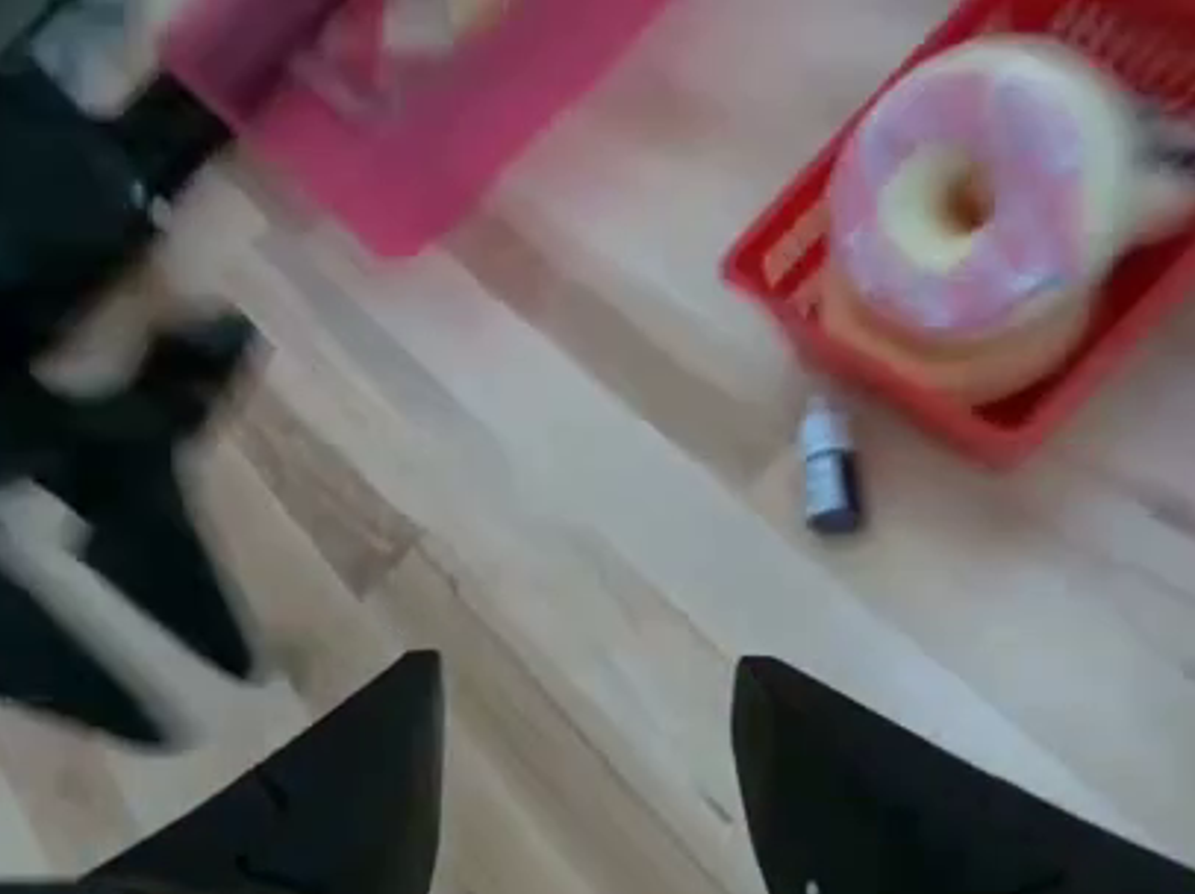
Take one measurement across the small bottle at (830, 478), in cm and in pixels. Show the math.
Real span: about 4.7 cm
Edge pixels: (825, 400), (835, 532)
Span in pixels = sqrt((835 - 825)^2 + (532 - 400)^2) = 132 px
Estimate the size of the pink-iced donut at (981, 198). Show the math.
Real span: about 7.7 cm
Edge pixels: (917, 68), (1050, 304)
Span in pixels = sqrt((1050 - 917)^2 + (304 - 68)^2) = 271 px
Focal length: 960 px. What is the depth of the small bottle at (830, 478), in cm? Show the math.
Depth = focal length * real span / span in pixels = 960 * 4.7 / 132 = 34.2 cm
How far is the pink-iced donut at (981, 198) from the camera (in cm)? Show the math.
Depth = focal length * real span / span in pixels = 960 * 7.7 / 271 = 27.3 cm
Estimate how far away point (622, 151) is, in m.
0.423
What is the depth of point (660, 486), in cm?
35.7
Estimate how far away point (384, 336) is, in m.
0.440
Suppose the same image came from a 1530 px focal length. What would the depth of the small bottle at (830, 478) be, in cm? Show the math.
Depth = focal length * real span / span in pixels = 1530 * 4.7 / 132 = 54.5 cm
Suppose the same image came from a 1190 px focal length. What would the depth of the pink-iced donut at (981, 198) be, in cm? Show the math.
Depth = focal length * real span / span in pixels = 1190 * 7.7 / 271 = 33.8 cm
